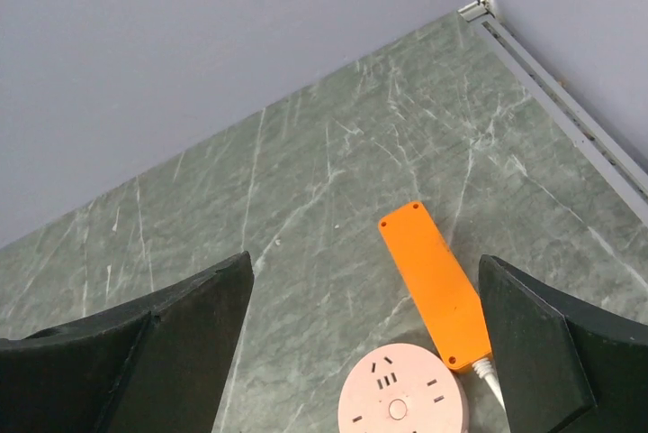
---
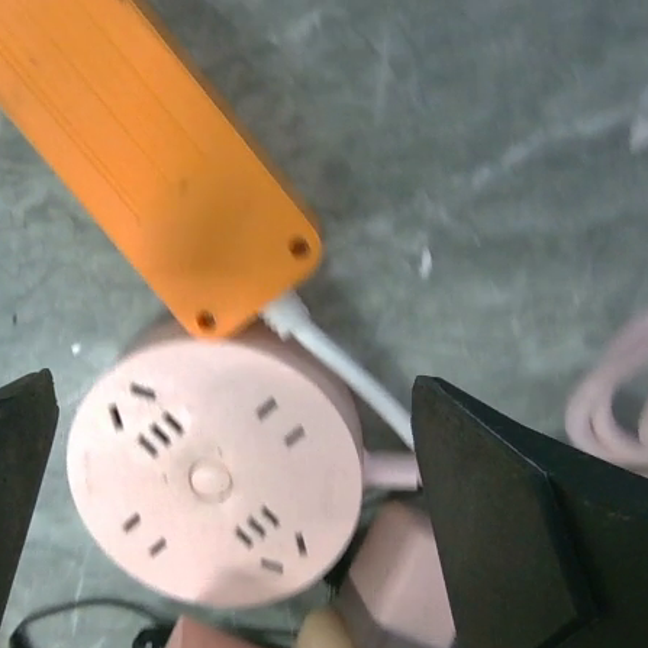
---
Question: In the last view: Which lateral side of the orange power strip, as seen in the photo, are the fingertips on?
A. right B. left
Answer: A

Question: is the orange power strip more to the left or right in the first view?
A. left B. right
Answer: B

